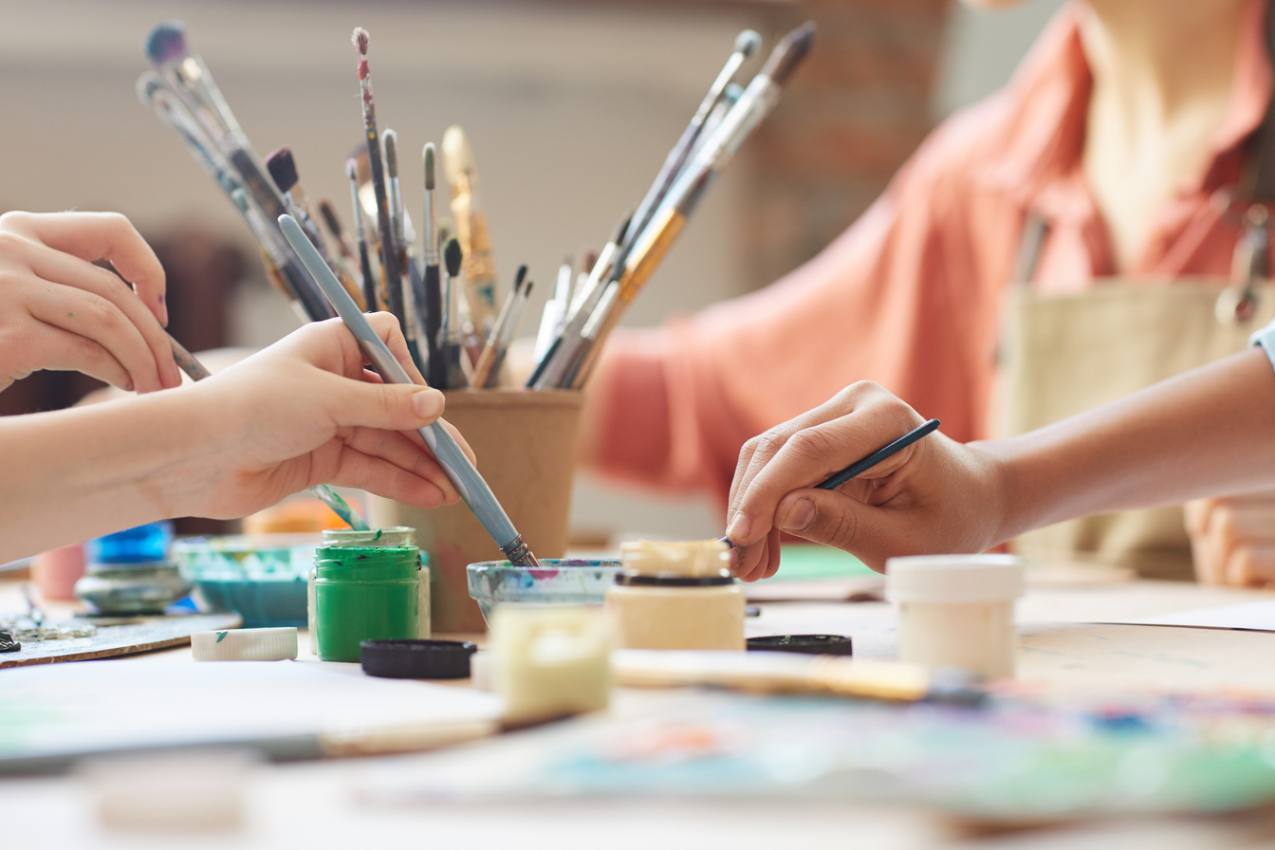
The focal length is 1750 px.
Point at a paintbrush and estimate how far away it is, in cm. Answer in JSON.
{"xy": [688, 195], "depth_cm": 82.9}
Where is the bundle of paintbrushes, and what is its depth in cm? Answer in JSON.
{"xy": [464, 258], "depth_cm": 83.0}
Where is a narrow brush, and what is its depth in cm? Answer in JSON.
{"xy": [378, 182], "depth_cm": 77.1}
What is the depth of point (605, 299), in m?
0.817
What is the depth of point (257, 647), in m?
0.693
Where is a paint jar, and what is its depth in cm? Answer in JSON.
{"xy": [956, 611], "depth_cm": 60.4}
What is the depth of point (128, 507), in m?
0.652
